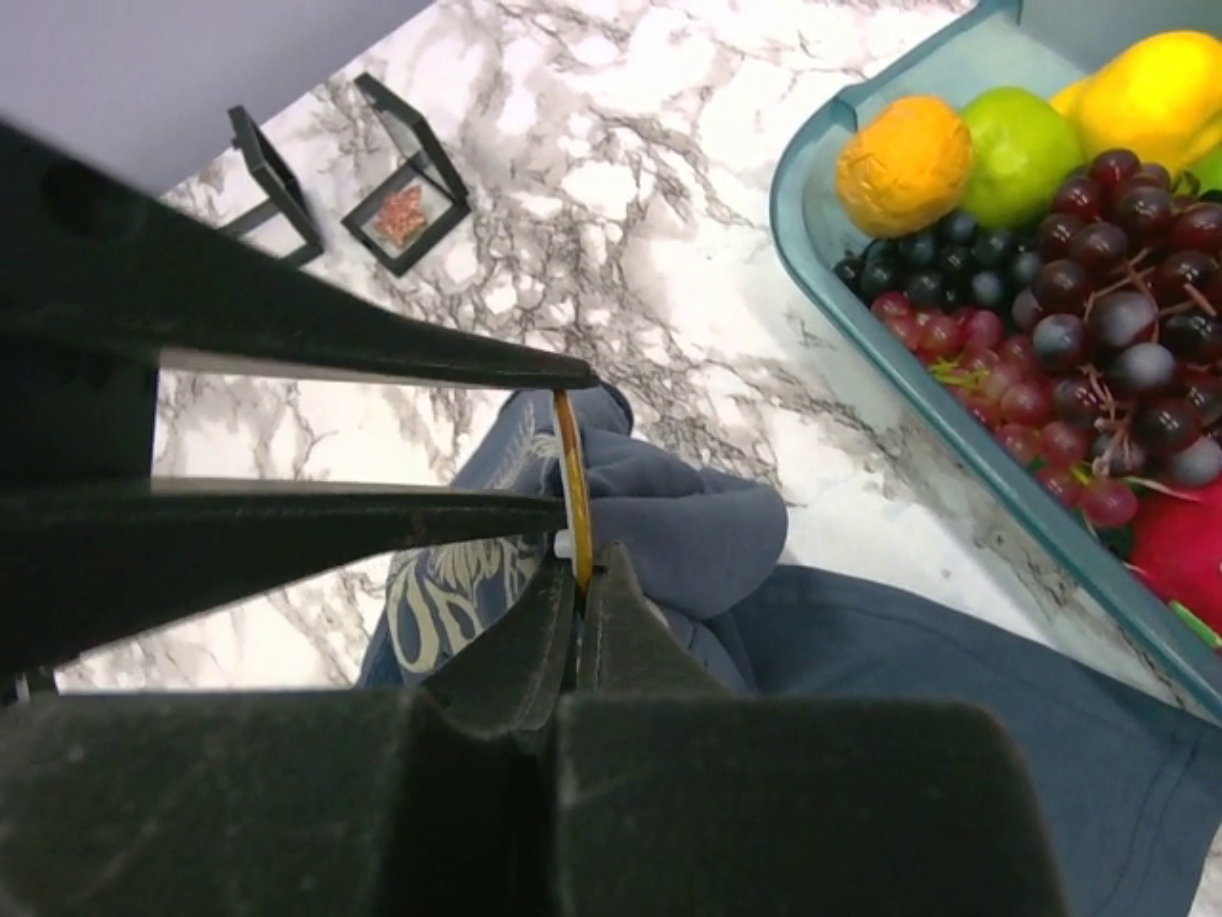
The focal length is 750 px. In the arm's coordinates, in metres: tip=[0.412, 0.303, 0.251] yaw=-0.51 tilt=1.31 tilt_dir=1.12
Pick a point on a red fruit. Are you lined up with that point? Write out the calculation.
Red fruit: at (1177, 533)
Spot straight below the gripper: (585, 561)
Gap right in the image: about 0.176 m
Gap up in the image: about 0.042 m
Image right, in the arm's axes = (cos(yaw), sin(yaw)) = (cos(-0.51), sin(-0.51)) = (0.873, -0.488)
Image up, in the arm's axes = (-sin(yaw), cos(yaw)) = (0.488, 0.873)
Move = gap right * image right + gap up * image up = 0.176 * (0.873, -0.488) + 0.042 * (0.488, 0.873) = (0.174, -0.049) m
Target = tip + move = (0.412, 0.303) + (0.174, -0.049) = (0.586, 0.254) m
Distance to move = sqrt(0.174^2 + (-0.049)^2) = 0.181 m
Lined up (within 0.02 m)? 0.181 >= 0.02, so no
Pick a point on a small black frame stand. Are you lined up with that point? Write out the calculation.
Small black frame stand: at (417, 205)
Spot straight below the gripper: (585, 561)
Gap right in the image: about -0.181 m
Gap up in the image: about 0.330 m
Image right, in the arm's axes = (cos(yaw), sin(yaw)) = (cos(-0.51), sin(-0.51)) = (0.873, -0.488)
Image up, in the arm's axes = (-sin(yaw), cos(yaw)) = (0.488, 0.873)
Move = gap right * image right + gap up * image up = -0.181 * (0.873, -0.488) + 0.330 * (0.488, 0.873) = (0.003, 0.376) m
Target = tip + move = (0.412, 0.303) + (0.003, 0.376) = (0.415, 0.679) m
Distance to move = sqrt(0.003^2 + 0.376^2) = 0.376 m
Lined up (within 0.02 m)? 0.376 >= 0.02, so no
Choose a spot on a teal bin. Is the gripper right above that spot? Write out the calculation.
Teal bin: at (1037, 46)
Spot straight below the gripper: (585, 561)
Gap right in the image: about 0.189 m
Gap up in the image: about 0.301 m
Image right, in the arm's axes = (cos(yaw), sin(yaw)) = (cos(-0.51), sin(-0.51)) = (0.873, -0.488)
Image up, in the arm's axes = (-sin(yaw), cos(yaw)) = (0.488, 0.873)
Move = gap right * image right + gap up * image up = 0.189 * (0.873, -0.488) + 0.301 * (0.488, 0.873) = (0.312, 0.171) m
Target = tip + move = (0.412, 0.303) + (0.312, 0.171) = (0.724, 0.474) m
Distance to move = sqrt(0.312^2 + 0.171^2) = 0.356 m
Lined up (within 0.02 m)? 0.356 >= 0.02, so no
